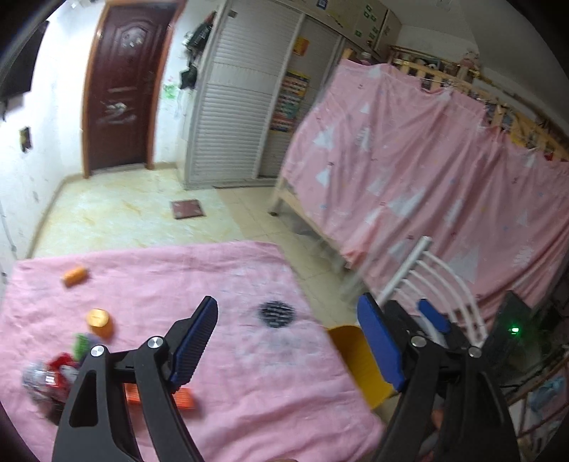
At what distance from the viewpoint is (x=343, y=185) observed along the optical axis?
137.8 cm

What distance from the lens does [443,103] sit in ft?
2.634

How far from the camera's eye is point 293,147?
1617 millimetres

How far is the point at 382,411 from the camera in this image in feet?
2.709

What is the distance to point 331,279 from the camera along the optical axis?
1.549m

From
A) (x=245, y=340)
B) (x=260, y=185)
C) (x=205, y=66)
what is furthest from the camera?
(x=260, y=185)

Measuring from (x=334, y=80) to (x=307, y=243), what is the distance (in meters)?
1.360

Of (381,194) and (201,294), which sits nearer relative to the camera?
(201,294)

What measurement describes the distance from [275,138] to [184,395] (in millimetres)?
2340

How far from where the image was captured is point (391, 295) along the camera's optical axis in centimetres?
60.1

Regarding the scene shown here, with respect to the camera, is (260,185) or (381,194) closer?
(381,194)

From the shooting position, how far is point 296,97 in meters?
1.911

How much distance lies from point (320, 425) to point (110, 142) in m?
2.747

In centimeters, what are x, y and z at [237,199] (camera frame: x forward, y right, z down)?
(202.8, -46.2, -40.5)

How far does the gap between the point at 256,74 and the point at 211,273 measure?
6.340 feet

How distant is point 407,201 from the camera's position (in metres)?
1.059

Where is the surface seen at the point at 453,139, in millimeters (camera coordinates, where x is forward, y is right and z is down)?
(830, 913, -561)
